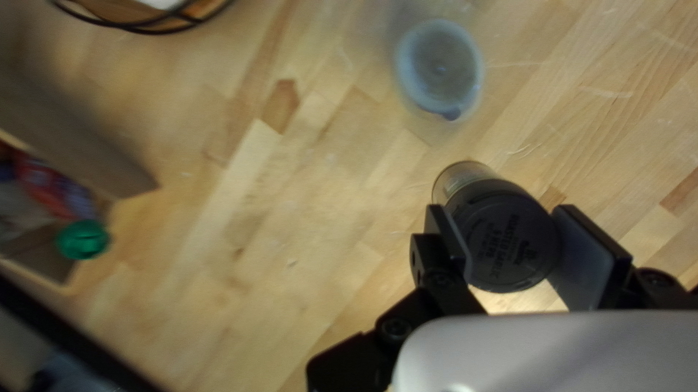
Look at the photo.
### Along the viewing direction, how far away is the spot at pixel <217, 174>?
Roughly 36.5 centimetres.

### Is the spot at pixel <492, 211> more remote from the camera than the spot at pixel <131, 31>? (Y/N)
N.

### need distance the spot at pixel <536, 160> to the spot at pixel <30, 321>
Roughly 57.2 centimetres.

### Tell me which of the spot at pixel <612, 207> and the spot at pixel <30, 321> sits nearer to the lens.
The spot at pixel <612, 207>.

